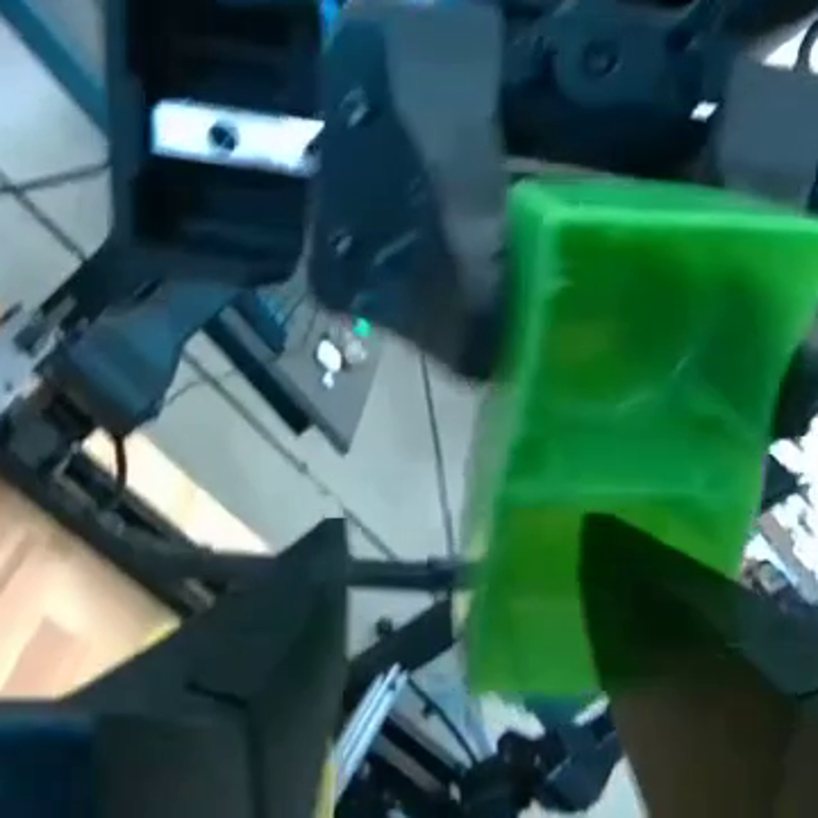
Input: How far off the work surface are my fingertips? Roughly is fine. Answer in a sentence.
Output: The tips are 400 mm up.
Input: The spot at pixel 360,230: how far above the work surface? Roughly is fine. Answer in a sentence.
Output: Its height is 408 mm.
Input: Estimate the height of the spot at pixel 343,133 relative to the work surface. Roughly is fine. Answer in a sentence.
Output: Its height is 417 mm.
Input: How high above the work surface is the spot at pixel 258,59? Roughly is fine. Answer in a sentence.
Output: It's 410 mm up.
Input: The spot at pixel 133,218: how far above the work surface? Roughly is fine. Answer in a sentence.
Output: It's 369 mm up.
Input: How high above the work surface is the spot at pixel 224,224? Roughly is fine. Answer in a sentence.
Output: Its height is 379 mm.
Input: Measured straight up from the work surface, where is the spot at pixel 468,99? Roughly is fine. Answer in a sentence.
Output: It's 438 mm up.
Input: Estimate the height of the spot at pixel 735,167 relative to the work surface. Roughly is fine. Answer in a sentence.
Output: Its height is 466 mm.
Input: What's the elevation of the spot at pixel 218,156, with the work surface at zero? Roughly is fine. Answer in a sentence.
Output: It's 391 mm up.
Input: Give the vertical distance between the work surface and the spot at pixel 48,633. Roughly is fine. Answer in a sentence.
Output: It's 0 mm up.
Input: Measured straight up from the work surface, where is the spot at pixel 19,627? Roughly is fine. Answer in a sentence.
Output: Its height is 0 mm.
